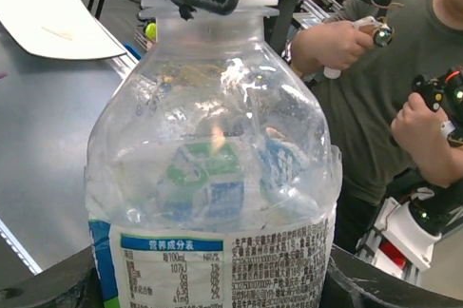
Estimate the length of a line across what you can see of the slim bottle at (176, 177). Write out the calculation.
True size ≈ 6.3 cm
Opposite edges: (86, 177), (340, 177)
Size in pixels = 340 − 86 = 254 px
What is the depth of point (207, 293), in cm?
8.3
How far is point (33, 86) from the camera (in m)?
0.640
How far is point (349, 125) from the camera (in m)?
0.913
